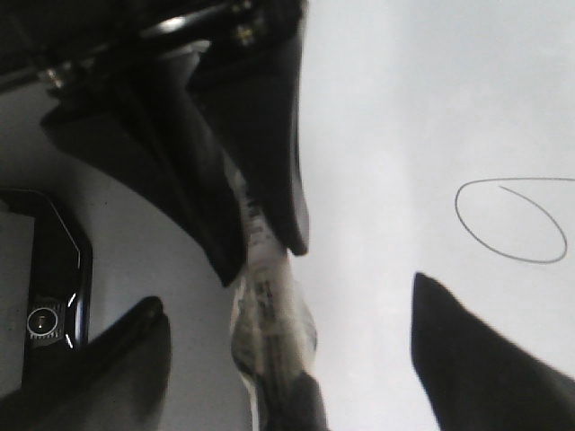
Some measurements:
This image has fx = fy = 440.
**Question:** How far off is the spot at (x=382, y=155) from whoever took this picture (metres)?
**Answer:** 0.381

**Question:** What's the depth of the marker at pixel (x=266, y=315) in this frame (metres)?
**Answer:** 0.132

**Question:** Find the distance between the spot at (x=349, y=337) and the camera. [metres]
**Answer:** 0.374

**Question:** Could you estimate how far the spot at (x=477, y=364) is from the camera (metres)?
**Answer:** 0.082

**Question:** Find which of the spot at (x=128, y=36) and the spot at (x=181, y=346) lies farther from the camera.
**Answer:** spot at (x=181, y=346)

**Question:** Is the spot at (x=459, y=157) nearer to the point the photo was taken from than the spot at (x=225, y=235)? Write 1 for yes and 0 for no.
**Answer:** 0

